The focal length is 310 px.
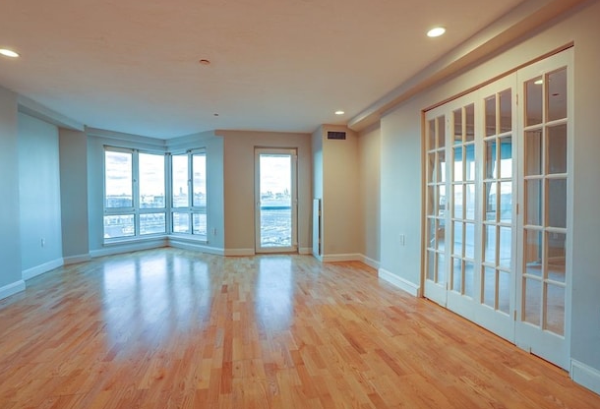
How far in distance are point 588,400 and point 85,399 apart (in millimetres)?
2947

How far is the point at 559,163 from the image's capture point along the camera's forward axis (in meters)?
2.09

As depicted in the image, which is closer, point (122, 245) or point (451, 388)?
point (451, 388)

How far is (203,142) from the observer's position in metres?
6.79

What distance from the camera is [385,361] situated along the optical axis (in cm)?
223

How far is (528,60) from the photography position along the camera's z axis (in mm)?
2261

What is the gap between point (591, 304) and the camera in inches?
72.7

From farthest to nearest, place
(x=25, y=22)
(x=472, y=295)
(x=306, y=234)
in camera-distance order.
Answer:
(x=306, y=234) > (x=472, y=295) > (x=25, y=22)

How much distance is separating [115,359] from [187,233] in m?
5.18

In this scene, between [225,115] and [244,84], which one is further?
[225,115]

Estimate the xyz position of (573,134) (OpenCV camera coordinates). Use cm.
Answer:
(176, -45, 195)

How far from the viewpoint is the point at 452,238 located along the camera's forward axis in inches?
125

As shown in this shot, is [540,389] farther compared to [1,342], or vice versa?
[1,342]

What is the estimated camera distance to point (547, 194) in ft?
7.13

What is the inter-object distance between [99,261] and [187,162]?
8.87 feet

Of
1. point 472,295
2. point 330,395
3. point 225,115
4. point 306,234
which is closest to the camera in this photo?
point 330,395

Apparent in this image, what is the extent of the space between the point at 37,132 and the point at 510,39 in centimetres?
637

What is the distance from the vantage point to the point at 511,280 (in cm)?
244

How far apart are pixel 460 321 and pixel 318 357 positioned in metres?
1.53

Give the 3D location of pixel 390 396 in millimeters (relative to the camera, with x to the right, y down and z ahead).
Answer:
(541, 1153, 1838)

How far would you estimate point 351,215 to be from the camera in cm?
593

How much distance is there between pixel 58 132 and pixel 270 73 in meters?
4.61

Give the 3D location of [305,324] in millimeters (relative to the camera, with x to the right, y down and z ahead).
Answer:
(53, 1135, 2900)
